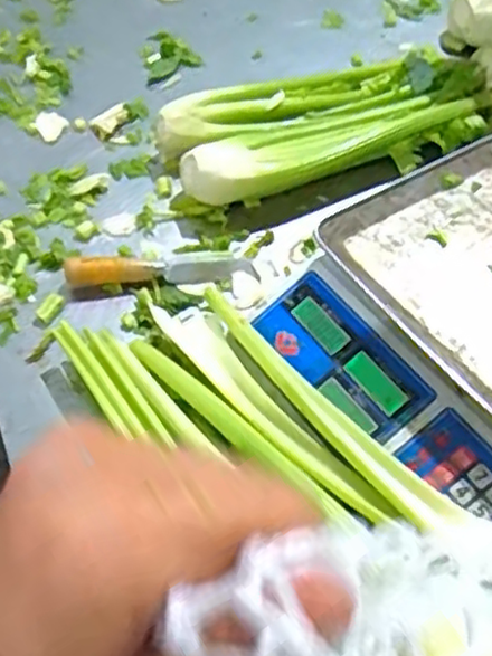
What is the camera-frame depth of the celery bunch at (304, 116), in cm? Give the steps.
Edge pixels: (163, 160), (490, 95)
Actual size parallel to the image plane ≈ 36.2 cm
Size in the image = √((490 − 163)² + (160 − 95)²) = 333 px
Focal length ≈ 760 px
Depth = focal length × actual size / size in the image = 760 × 36.2 / 333 = 82.6 cm
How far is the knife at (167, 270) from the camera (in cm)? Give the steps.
Edge pixels: (64, 273), (254, 266)
Actual size parallel to the image plane ≈ 18.4 cm
Size in the image = √((254 − 64)² + (273 − 266)²) = 190 px
Depth = focal length × actual size / size in the image = 760 × 18.4 / 190 = 73.6 cm
